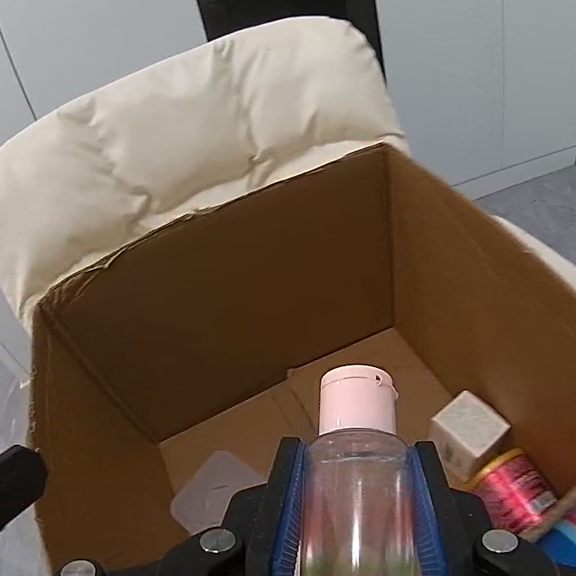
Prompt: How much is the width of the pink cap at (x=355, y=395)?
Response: Just about 2.0 cm.

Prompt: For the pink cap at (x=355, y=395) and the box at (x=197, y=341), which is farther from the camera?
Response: The box sits farther back.

